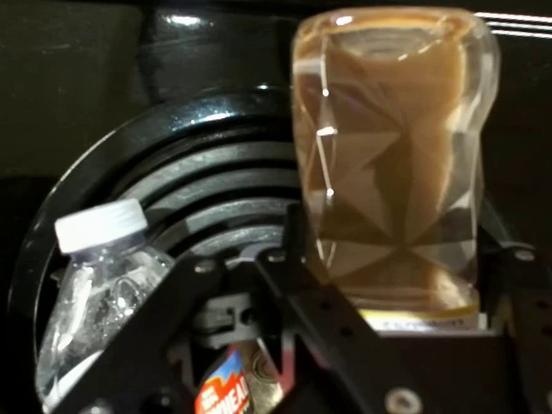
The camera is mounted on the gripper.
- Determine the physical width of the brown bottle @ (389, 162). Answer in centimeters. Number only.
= 5.8
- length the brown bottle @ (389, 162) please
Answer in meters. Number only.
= 0.096
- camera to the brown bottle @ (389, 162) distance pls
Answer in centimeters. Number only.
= 14.2
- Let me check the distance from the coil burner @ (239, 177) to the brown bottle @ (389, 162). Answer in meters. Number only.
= 0.077
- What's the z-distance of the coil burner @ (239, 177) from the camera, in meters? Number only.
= 0.199
